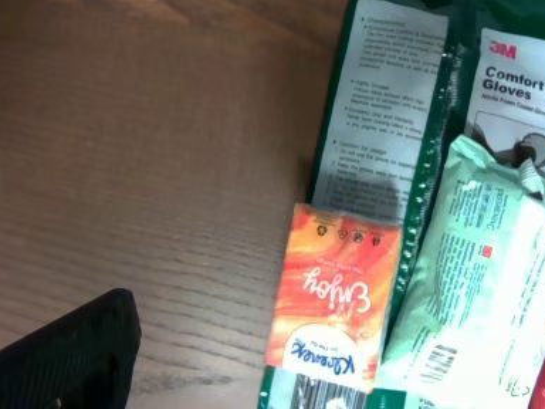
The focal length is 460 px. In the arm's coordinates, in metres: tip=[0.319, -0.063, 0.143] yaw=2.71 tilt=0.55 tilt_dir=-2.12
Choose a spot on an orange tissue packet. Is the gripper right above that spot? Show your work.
Orange tissue packet: pixel (337, 280)
Where the gripper would land: (322, 253)
Gap right in the image: about 0.007 m
Gap up in the image: about -0.012 m
Image right, in the arm's axes = (cos(yaw), sin(yaw)) = (cos(2.71), sin(2.71)) = (-0.908, 0.418)
Image up, in the arm's axes = (-sin(yaw), cos(yaw)) = (-0.418, -0.908)
Move = gap right * image right + gap up * image up = 0.007 * (-0.908, 0.418) + (-0.012) * (-0.418, -0.908) = (-0.001, 0.014) m
New position = tip + move = (0.319, -0.063) + (-0.001, 0.014) = (0.318, -0.049) m
Distance to move = sqrt((-0.001)^2 + 0.014^2) = 0.014 m
Lined up (within 0.02 m)? 0.014 < 0.02, so yes
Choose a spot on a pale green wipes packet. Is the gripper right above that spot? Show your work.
Pale green wipes packet: pixel (507, 230)
Where the gripper would land: (322, 253)
Gap right in the image: about 0.085 m
Gap up in the image: about 0.009 m
Image right, in the arm's axes = (cos(yaw), sin(yaw)) = (cos(2.71), sin(2.71)) = (-0.908, 0.418)
Image up, in the arm's axes = (-sin(yaw), cos(yaw)) = (-0.418, -0.908)
Move = gap right * image right + gap up * image up = 0.085 * (-0.908, 0.418) + 0.009 * (-0.418, -0.908) = (-0.081, 0.027) m
New position = tip + move = (0.319, -0.063) + (-0.081, 0.027) = (0.238, -0.036) m
Distance to move = sqrt((-0.081)^2 + 0.027^2) = 0.085 m
Lined up (within 0.02 m)? 0.085 >= 0.02, so no
